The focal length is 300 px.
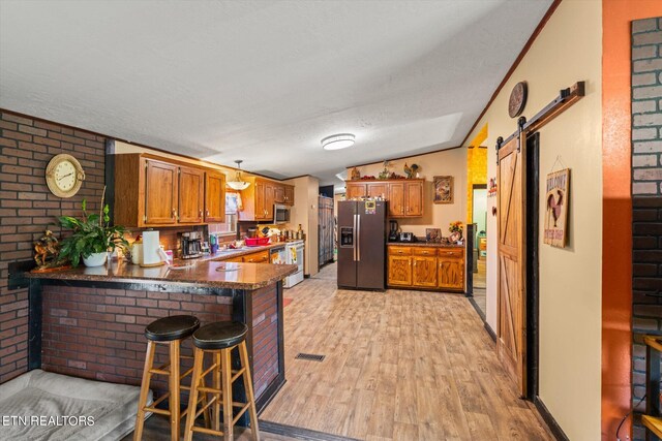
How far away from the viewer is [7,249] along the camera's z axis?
236cm

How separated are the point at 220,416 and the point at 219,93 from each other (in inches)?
96.9

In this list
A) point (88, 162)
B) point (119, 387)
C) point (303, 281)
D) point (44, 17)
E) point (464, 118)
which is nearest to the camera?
point (44, 17)

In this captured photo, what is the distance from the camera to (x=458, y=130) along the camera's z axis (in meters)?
4.67

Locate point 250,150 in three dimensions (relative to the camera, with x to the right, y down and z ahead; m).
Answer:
(-1.15, -1.00, 4.25)

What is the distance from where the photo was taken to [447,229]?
19.8 ft

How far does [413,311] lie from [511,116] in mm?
2970

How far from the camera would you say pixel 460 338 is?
353 cm

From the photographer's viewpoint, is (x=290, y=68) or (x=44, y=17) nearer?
(x=44, y=17)

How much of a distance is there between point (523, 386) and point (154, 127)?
402 cm

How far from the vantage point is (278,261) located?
561 cm

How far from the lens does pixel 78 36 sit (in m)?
1.57

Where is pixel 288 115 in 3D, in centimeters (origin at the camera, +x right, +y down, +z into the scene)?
(-44, -109, 307)

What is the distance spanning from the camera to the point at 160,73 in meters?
2.01

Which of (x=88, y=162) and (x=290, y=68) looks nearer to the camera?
(x=290, y=68)

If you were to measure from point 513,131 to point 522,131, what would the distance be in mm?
372

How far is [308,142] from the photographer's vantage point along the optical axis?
4184 mm

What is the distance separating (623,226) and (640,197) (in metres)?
0.15

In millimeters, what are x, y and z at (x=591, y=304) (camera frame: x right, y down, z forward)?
(1331, 429, 1522)

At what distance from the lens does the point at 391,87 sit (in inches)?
108

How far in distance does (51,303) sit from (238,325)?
188 centimetres

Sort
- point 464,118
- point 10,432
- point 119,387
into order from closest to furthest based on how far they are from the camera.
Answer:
point 10,432 < point 119,387 < point 464,118

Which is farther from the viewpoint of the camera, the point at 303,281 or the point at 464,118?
the point at 303,281
